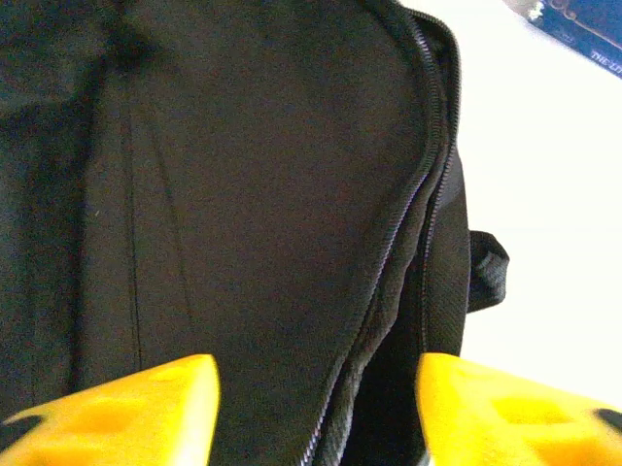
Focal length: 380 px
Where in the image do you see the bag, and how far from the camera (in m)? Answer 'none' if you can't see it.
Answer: (253, 175), 0.180 m
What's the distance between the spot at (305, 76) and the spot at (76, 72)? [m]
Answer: 0.119 m.
